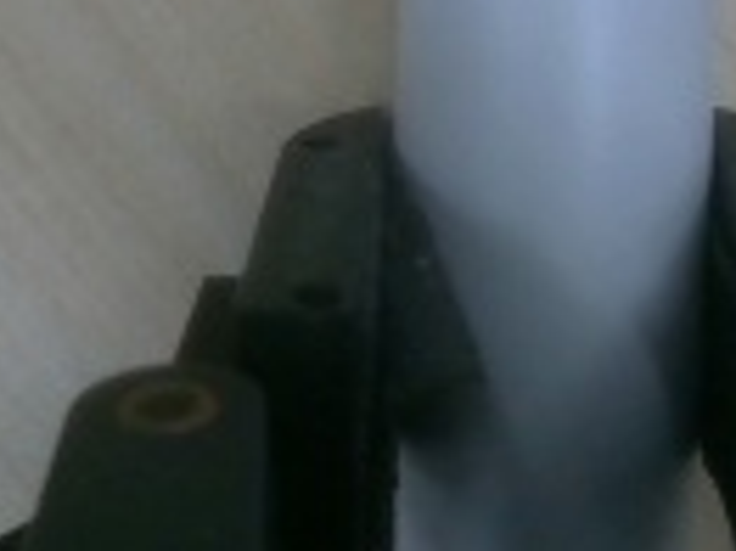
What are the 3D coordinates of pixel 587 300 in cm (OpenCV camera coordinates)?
(1.5, 0.2, 8.3)

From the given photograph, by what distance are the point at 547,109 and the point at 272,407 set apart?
0.027 m

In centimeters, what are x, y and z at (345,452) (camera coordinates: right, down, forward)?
(-0.1, 1.0, 7.4)

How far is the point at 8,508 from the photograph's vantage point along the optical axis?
127mm

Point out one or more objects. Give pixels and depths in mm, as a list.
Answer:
- handle [559, 154]: 81 mm

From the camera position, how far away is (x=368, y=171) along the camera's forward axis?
0.285 ft

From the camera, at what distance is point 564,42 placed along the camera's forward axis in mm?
80

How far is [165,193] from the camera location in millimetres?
117

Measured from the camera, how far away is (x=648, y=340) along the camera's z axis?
0.085 meters

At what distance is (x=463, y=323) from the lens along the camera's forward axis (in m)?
0.086

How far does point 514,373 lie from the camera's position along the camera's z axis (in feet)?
0.279

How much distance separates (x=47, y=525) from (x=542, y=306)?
0.036 m

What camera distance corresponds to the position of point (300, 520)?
7.5cm

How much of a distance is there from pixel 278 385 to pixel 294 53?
0.048 metres
